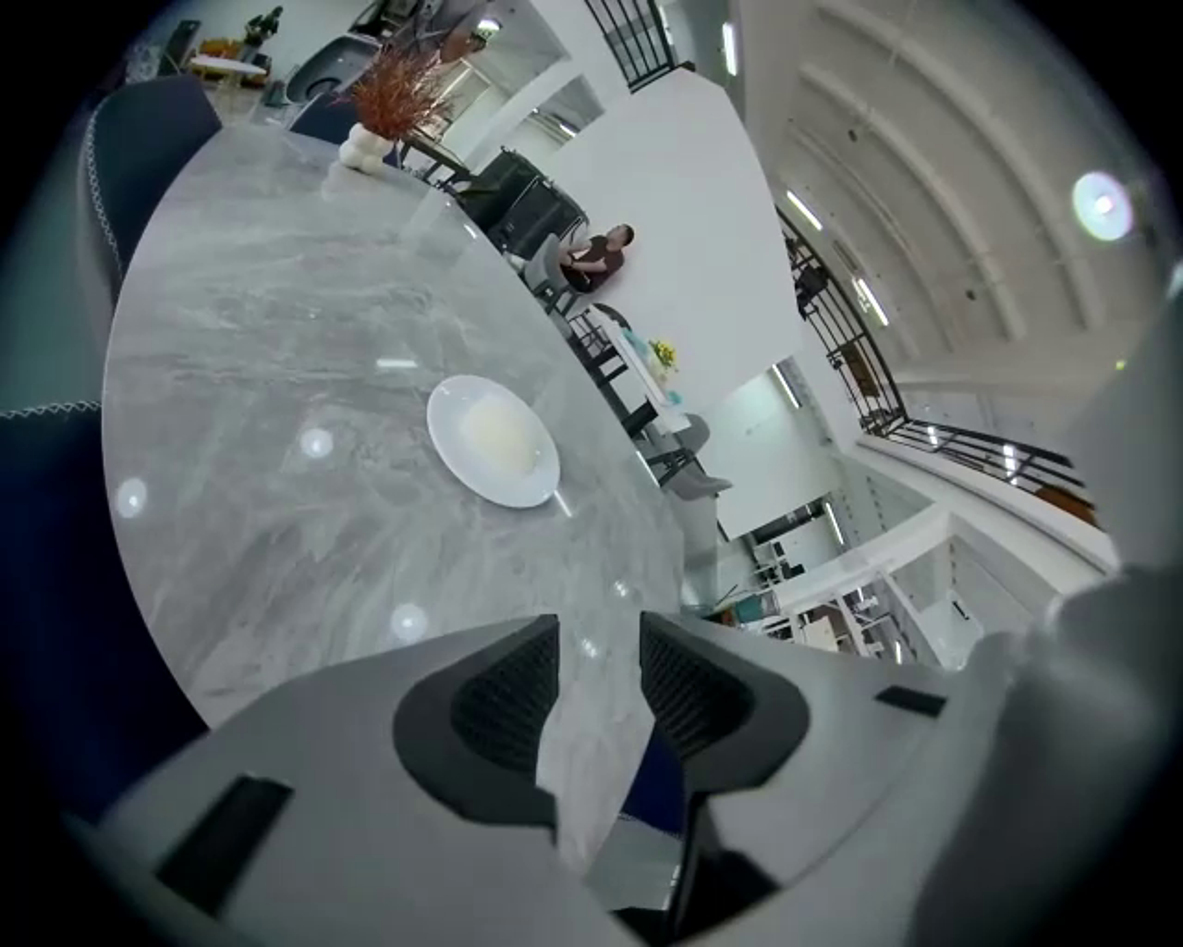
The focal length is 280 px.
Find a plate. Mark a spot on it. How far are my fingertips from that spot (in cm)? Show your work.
Where the fingertips would meet: at (614, 605), depth ≈ 11.0 cm
Plate: at (496, 437), depth ≈ 27.7 cm
Ahead = object depth − fingertip depth = 27.7 − 11.0 = 16.7 cm
Right of the fingertips ≈ -11.0 cm
Down from the fingertips ≈ -9.5 cm
Straight-line distance = √(ahead² + right² + down²) = √(16.7² + (-11.0)² + (-9.5)²) = 22.1 cm
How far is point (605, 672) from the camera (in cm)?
23.0
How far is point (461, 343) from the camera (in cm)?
30.0
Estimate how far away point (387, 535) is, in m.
0.150
